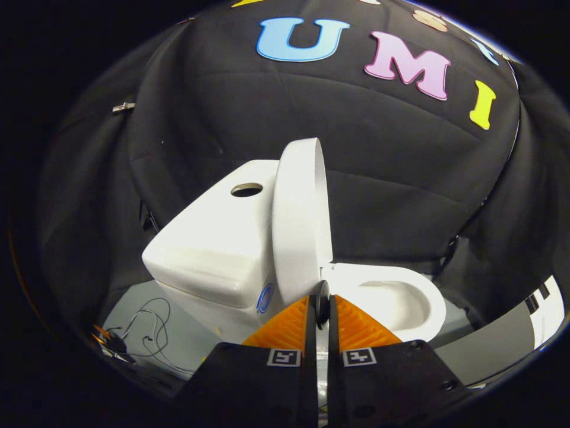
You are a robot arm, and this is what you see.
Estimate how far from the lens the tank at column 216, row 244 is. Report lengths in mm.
164 millimetres or so.
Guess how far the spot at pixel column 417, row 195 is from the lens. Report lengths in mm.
Around 674 millimetres.
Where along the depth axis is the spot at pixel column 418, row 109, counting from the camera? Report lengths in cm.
47 centimetres or so.
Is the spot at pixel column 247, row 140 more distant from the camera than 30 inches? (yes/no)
No
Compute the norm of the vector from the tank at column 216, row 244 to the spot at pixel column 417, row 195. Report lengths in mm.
Approximately 804 millimetres.
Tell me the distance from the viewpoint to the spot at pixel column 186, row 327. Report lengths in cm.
Depth: 57 centimetres.
